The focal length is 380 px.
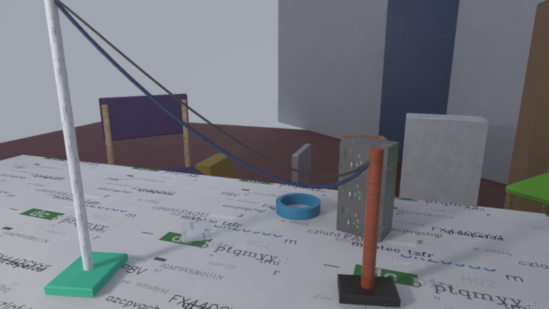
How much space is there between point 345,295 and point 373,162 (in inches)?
7.26

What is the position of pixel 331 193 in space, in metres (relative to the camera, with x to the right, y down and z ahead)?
(0.138, 0.095, 0.918)

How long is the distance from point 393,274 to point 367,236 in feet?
0.402

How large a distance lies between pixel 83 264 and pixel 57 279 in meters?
0.037

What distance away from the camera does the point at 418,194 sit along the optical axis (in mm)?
2477

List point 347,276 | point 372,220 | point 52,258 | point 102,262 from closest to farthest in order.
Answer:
1. point 372,220
2. point 347,276
3. point 102,262
4. point 52,258

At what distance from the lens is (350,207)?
0.696 meters

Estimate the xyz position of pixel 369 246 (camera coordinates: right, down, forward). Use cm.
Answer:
(12.7, 12.3, 50.1)

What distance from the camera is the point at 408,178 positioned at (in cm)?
247.3

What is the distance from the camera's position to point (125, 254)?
60.9 cm

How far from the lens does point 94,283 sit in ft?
1.740

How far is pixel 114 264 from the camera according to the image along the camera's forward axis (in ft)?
1.898

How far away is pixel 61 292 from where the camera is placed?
0.524 m

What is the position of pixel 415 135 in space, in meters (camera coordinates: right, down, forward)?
(0.900, -0.119, 2.395)

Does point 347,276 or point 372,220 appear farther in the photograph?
point 347,276

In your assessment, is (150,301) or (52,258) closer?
(150,301)

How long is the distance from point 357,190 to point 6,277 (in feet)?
1.907

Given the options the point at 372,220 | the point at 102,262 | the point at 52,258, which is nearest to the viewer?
the point at 372,220

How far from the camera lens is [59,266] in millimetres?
602

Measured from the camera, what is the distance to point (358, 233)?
0.698 m

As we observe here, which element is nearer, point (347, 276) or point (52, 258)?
point (347, 276)

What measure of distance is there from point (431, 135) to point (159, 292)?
85.99 inches

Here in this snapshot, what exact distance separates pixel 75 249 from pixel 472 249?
27.14 inches
